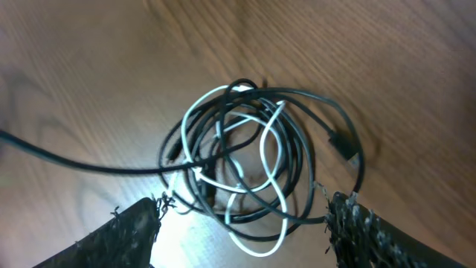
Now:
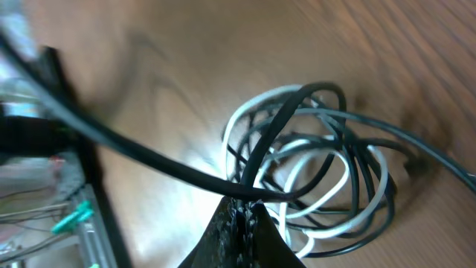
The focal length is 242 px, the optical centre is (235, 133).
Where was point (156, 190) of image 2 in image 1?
[53, 236]
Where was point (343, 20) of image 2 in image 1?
[206, 55]
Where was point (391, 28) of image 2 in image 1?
[241, 61]
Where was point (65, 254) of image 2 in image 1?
out of view
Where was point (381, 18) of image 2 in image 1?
[233, 53]
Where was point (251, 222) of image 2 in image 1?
on the gripper
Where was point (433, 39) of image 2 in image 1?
[270, 68]
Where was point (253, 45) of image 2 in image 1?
[135, 80]
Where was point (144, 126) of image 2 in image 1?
[33, 171]
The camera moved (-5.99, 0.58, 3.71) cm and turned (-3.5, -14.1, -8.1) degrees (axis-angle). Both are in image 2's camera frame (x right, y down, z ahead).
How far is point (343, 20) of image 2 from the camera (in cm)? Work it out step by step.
In image 1: (206, 55)
Lens distortion: small
Corrected for the turn = (206, 55) rotated by (3.5, 14.1, 8.1) degrees = (278, 39)
Shift in x = 278 - 343 = -65 px
Pixels from centre = 278 - 235 = 43 px
Depth = (focal length * move right - pixels from centre * move ahead) / shift = (242 * (-5.99) - 43 * 3.71) / (-65) = (-1449.58 - 159.53) / (-65) = -1609.11 / (-65) = 24.8 cm
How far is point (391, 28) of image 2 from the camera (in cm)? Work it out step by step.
In image 1: (241, 61)
Lens distortion: small
Corrected for the turn = (241, 61) rotated by (3.5, 14.1, 8.1) degrees = (315, 47)
Shift in x = 315 - 391 = -76 px
Pixels from centre = 315 - 235 = 80 px
Depth = (focal length * move right - pixels from centre * move ahead) / shift = (242 * (-5.99) - 80 * 3.71) / (-76) = (-1449.58 - 296.8) / (-76) = -1746.38 / (-76) = 23.0 cm
